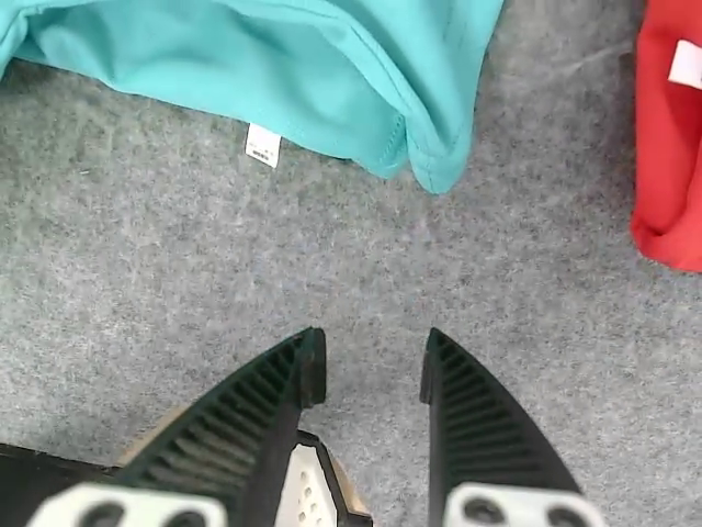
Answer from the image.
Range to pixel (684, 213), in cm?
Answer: 18.4 cm
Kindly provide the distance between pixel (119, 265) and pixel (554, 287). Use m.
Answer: 0.203 m
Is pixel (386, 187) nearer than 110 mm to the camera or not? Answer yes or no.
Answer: No
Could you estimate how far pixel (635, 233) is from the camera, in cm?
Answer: 21.1 cm
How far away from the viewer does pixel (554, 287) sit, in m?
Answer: 0.235 m
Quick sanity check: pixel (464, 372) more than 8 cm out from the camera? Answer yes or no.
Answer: Yes
